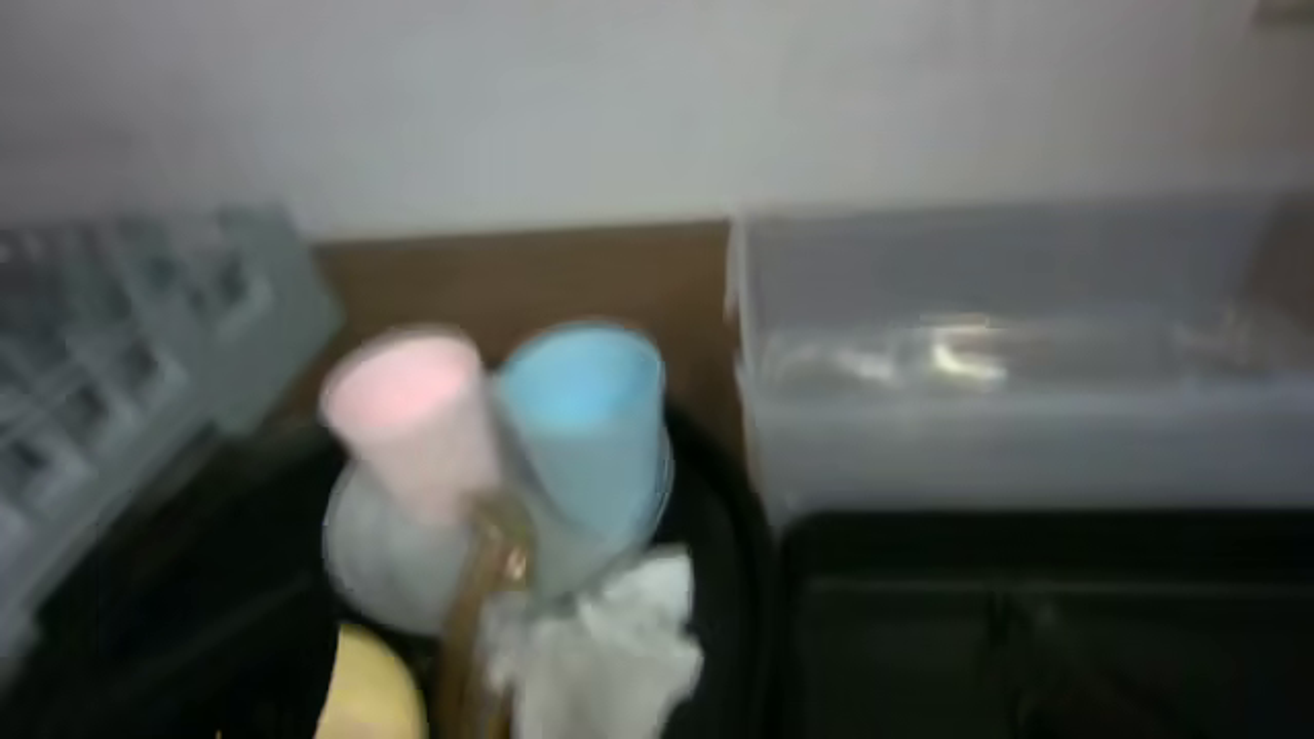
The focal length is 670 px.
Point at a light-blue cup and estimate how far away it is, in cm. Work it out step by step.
Pixel: (582, 382)
Edges: (580, 323), (585, 530)
Size in pixels = sqrt((585 - 580)^2 + (530 - 323)^2) = 207 px
Actual size: about 10.7 cm
Depth = focal length * actual size / size in pixels = 670 * 10.7 / 207 = 34.6 cm
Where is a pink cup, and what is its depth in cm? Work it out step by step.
Pixel: (403, 399)
Edges: (366, 345), (494, 492)
Size in pixels = sqrt((494 - 366)^2 + (492 - 345)^2) = 195 px
Actual size: about 10.4 cm
Depth = focal length * actual size / size in pixels = 670 * 10.4 / 195 = 35.7 cm
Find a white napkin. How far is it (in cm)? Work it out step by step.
Pixel: (600, 666)
Edges: (490, 669), (693, 640)
Size in pixels = sqrt((693 - 490)^2 + (669 - 640)^2) = 205 px
Actual size: about 8.2 cm
Depth = focal length * actual size / size in pixels = 670 * 8.2 / 205 = 26.8 cm
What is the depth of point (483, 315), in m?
0.554
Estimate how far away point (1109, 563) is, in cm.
28.8
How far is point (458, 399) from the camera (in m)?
0.313
